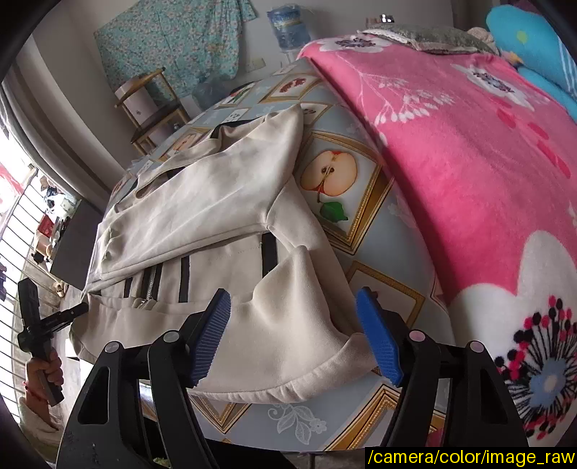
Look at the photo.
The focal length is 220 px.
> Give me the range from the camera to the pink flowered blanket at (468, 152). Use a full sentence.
The pink flowered blanket at (468, 152) sits 17.5 centimetres from the camera.
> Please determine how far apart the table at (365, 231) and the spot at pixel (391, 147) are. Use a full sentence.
As the crow flies, the table at (365, 231) to the spot at pixel (391, 147) is 13.9 centimetres.
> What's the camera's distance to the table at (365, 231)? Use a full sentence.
Seen from the camera, the table at (365, 231) lies at a depth of 19.0 centimetres.
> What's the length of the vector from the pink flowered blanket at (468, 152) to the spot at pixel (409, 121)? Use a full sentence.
The spot at pixel (409, 121) lies at a distance from the pink flowered blanket at (468, 152) of about 9.4 centimetres.
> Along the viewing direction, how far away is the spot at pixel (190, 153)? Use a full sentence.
The spot at pixel (190, 153) has a depth from the camera of 34.5 centimetres.
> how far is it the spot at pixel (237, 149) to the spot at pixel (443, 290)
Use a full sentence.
Measured in 3D, the distance from the spot at pixel (237, 149) to the spot at pixel (443, 290) is 31.9 centimetres.
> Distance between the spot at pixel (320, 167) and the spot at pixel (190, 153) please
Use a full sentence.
Going straight from the spot at pixel (320, 167) to the spot at pixel (190, 153) covers 24.8 centimetres.
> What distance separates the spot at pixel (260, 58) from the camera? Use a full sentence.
The distance between the lens and the spot at pixel (260, 58) is 140.0 centimetres.
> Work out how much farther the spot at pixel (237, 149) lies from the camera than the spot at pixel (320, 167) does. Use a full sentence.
Along the optical axis, the spot at pixel (237, 149) is offset behind the spot at pixel (320, 167) by 6.2 centimetres.
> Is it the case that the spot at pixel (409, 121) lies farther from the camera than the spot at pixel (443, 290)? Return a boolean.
true
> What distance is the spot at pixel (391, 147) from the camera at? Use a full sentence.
The distance from the camera to the spot at pixel (391, 147) is 24.8 centimetres.
